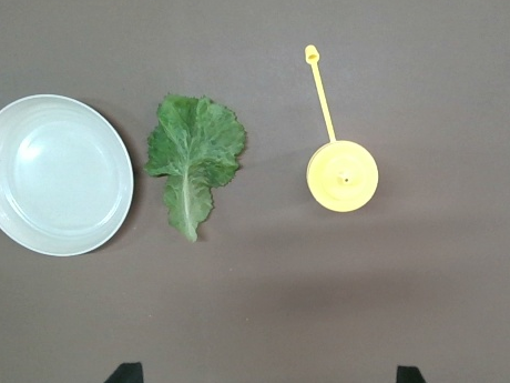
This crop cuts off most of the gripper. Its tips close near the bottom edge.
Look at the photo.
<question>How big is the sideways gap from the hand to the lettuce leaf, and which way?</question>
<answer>Left: 11.3 centimetres</answer>
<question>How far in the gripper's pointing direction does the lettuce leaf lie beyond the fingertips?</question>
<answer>Around 37.3 centimetres</answer>
